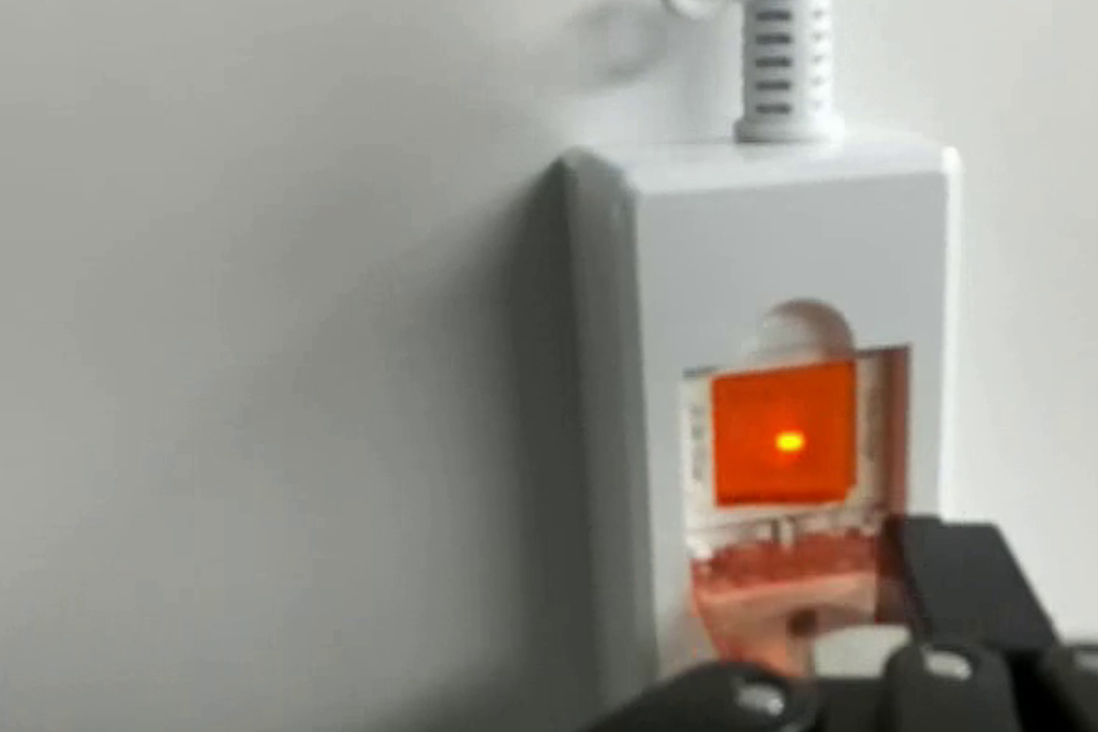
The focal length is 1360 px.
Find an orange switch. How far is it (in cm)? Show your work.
Position in the image: (782, 411)
Edges: (712, 434), (854, 431)
Span in the image = √((854 − 712)² + (434 − 431)²) = 142 px
Physical span ≈ 2.0 cm
Depth = focal length × physical span ÷ span in the image = 1360 × 2.0 ÷ 142 = 19.2 cm
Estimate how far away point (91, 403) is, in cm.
19.8
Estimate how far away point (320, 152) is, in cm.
19.5
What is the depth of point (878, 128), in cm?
21.4
